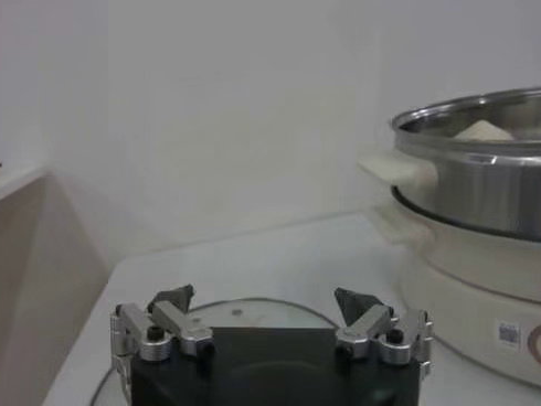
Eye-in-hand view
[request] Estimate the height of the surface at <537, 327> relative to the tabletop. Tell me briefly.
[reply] The surface at <537, 327> is 2.9 inches above the tabletop.
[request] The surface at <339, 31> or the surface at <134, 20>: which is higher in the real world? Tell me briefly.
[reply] Of the surface at <339, 31> and the surface at <134, 20>, the surface at <134, 20> is higher.
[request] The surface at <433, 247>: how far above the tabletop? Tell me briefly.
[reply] The surface at <433, 247> is 4.7 inches above the tabletop.
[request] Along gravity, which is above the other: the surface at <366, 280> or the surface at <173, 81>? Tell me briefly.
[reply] Of the surface at <366, 280> and the surface at <173, 81>, the surface at <173, 81> is higher.
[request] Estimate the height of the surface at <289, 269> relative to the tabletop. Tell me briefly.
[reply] Measured up from the tabletop, the surface at <289, 269> is at 0.0 inches.
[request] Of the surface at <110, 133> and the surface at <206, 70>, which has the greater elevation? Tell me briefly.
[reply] The one that's higher is the surface at <206, 70>.
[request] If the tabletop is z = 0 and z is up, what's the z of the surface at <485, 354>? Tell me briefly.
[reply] Relative to the tabletop, the height of the surface at <485, 354> is 1.0 inches.
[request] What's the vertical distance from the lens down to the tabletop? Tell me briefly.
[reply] The lens's height over the tabletop is 12.5 inches.
